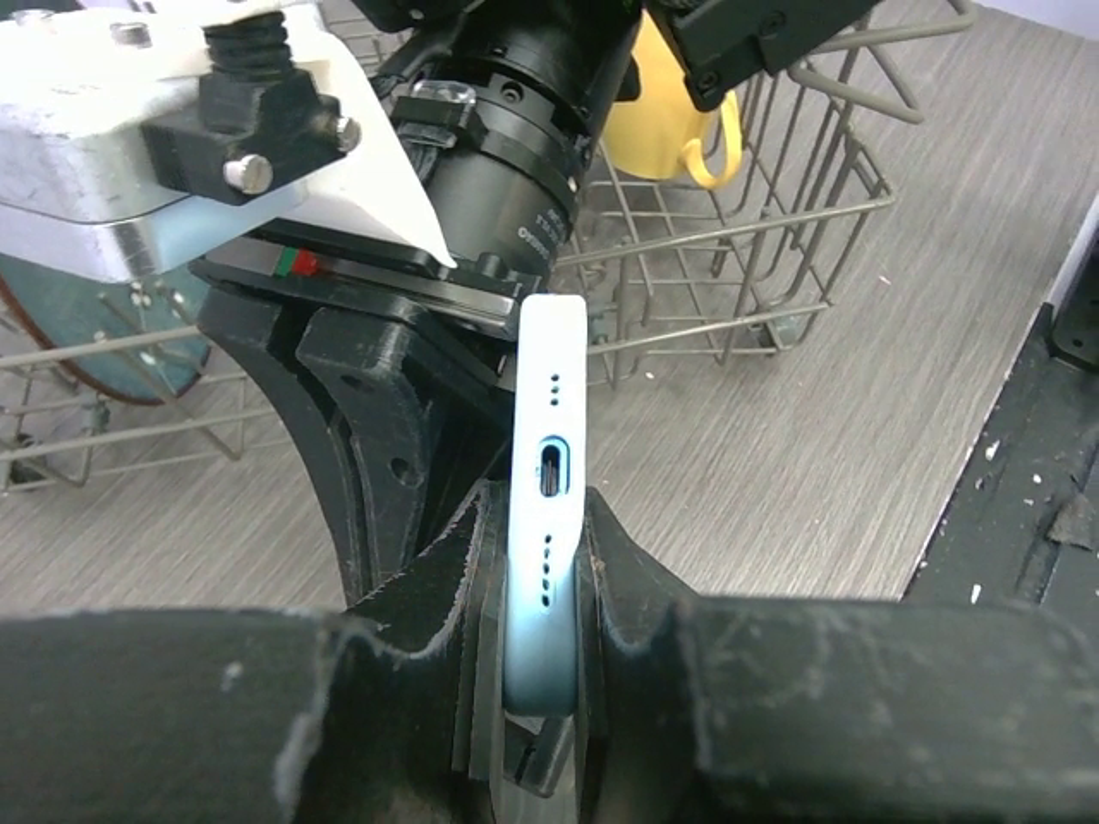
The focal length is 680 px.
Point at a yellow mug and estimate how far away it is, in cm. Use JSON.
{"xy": [655, 133], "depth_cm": 43.0}
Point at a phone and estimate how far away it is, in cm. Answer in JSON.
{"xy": [552, 364], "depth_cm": 11.4}
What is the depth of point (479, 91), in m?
0.166
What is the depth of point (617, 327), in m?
0.396
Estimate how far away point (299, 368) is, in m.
0.151
